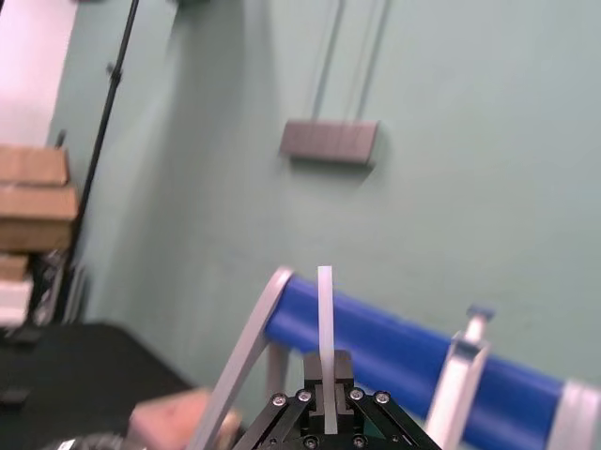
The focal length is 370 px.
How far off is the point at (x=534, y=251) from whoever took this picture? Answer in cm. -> roughly 59.2 cm
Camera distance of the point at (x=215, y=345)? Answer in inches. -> roughly 40.9 in
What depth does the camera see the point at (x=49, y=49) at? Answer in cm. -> roughly 228.0 cm
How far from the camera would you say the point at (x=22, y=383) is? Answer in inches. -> roughly 20.8 in
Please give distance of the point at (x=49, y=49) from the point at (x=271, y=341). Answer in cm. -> roughly 272.8 cm
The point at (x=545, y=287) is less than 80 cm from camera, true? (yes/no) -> yes
